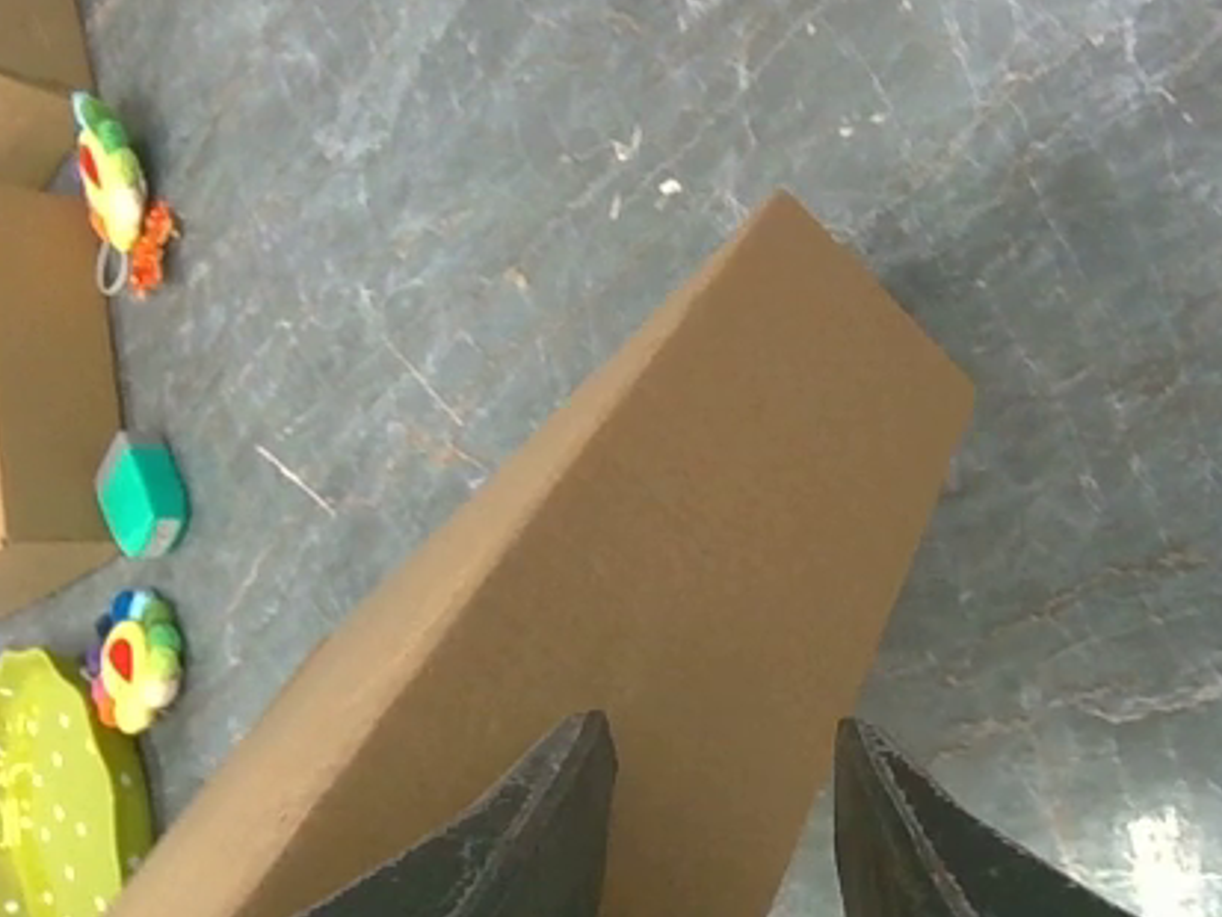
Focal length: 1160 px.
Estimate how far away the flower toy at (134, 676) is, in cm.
57.2
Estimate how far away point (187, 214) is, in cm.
54.1
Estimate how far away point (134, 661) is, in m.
0.56
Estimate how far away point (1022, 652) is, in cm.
29.1
